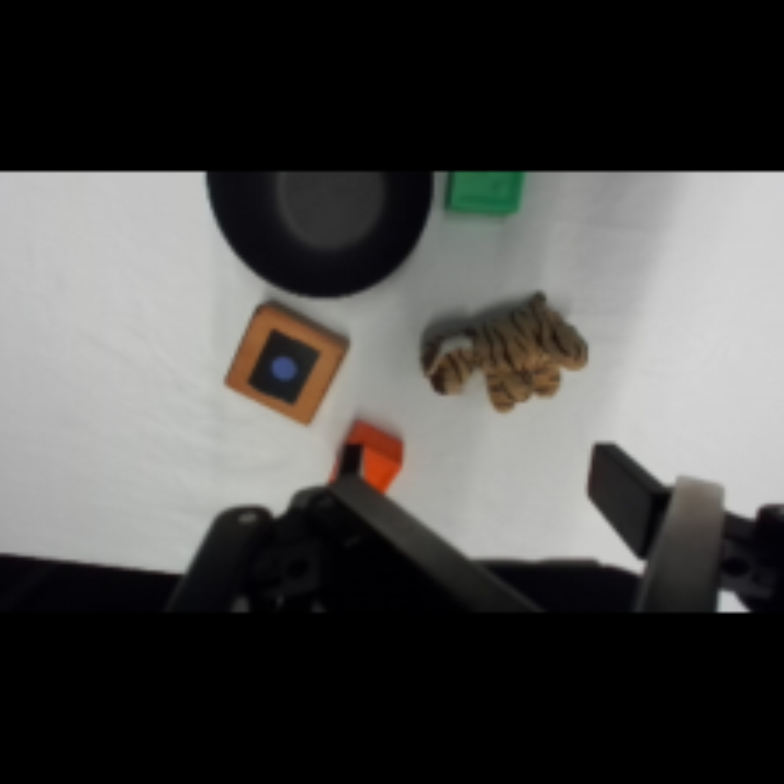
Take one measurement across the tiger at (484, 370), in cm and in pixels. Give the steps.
True size ≈ 12.5 cm
Edges: (436, 391), (575, 333)
Size in pixels = sqrt((575 - 436)^2 + (391 - 333)^2) = 151 px
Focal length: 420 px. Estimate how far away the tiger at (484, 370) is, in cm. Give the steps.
Distance from the camera = focal length * true size / size in pixels = 420 * 12.5 / 151 = 34.8 cm
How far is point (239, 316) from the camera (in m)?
0.420
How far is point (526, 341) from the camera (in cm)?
35.8
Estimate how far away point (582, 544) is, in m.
0.493
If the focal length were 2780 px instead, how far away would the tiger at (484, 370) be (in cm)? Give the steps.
Distance from the camera = focal length * true size / size in pixels = 2780 * 12.5 / 151 = 230.1 cm
